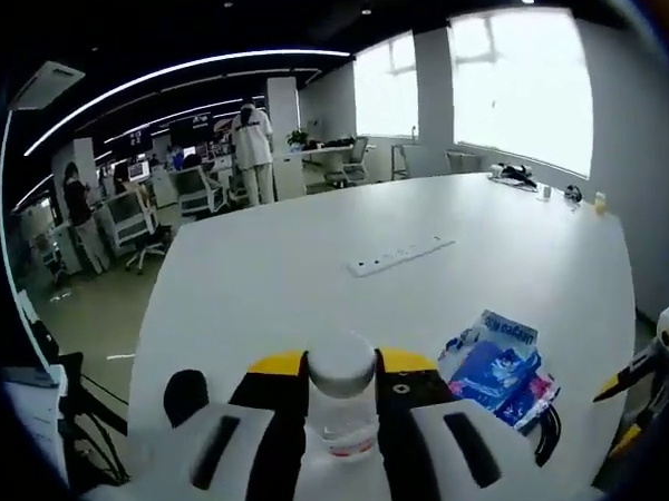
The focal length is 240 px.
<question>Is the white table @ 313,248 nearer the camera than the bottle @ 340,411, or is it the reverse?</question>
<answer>Closer: the bottle</answer>
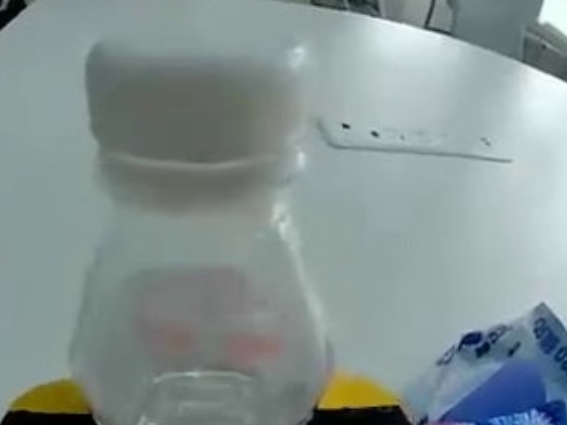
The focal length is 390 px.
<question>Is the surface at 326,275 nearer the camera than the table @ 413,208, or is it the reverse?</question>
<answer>Closer: the surface at 326,275</answer>
